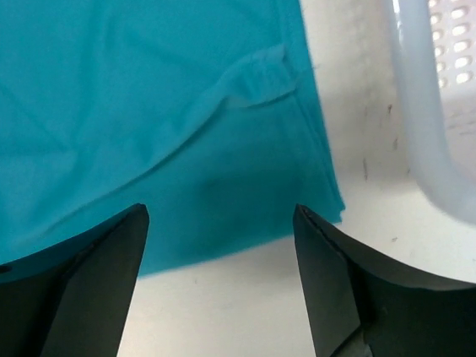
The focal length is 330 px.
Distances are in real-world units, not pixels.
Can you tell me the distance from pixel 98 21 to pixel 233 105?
97 millimetres

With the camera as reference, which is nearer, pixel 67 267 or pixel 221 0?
pixel 67 267

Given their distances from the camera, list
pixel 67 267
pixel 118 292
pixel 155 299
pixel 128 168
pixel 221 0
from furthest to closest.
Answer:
pixel 155 299 → pixel 128 168 → pixel 221 0 → pixel 118 292 → pixel 67 267

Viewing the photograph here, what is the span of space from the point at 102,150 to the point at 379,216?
192mm

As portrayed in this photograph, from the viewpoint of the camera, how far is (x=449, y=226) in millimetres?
229

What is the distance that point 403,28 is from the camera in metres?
0.107

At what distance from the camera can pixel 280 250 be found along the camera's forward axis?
0.233m

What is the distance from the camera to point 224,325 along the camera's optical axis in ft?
0.806

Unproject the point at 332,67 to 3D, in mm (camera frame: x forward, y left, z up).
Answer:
(206, -59, 70)

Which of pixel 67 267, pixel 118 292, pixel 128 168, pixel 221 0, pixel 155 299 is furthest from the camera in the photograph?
pixel 155 299

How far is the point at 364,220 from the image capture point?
0.228m

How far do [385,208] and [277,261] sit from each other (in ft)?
0.271

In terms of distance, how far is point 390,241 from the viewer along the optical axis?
0.231 meters

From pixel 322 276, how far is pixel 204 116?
5.51 inches

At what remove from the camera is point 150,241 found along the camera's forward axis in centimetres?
23.1

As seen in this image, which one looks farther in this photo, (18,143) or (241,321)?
(241,321)

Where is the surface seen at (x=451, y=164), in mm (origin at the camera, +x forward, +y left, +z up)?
(117, -76, 5)

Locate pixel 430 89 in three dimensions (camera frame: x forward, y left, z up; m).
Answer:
(0.111, -0.065, 0.030)

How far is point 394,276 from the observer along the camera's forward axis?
0.235 feet

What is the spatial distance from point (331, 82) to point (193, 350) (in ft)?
0.711

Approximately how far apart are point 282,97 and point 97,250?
154 millimetres

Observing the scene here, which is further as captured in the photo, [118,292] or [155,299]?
[155,299]

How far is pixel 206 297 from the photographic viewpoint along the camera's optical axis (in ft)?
0.790
